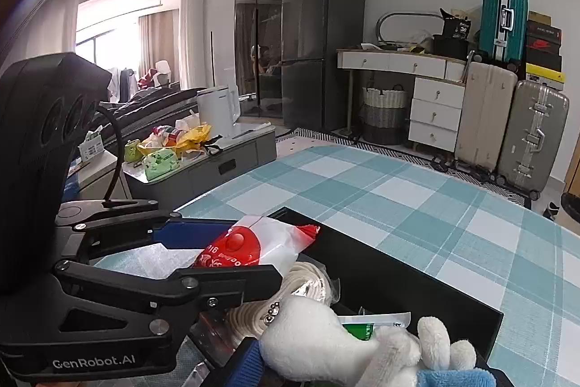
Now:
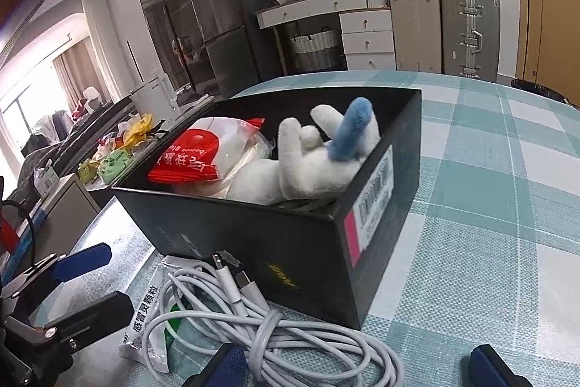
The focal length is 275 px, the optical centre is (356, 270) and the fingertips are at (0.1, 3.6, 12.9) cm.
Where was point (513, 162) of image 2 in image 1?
[549, 349]
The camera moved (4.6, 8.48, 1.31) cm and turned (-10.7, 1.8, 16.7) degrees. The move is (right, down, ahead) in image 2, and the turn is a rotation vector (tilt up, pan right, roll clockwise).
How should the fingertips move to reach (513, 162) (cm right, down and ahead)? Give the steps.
In image 1: (549, 349)
Lens distortion: too large to triangulate
Depth by eye ≈ 21.9 cm
Right of the camera ≈ 15.1 cm
Down from the camera ≈ -10.5 cm
Offset = (right, down, depth) − fingertips = (15.1, -10.5, 21.9) − (0.1, 3.6, 12.9) = (15.0, -14.1, 9.0) cm
Is that point where the fingertips would close? no
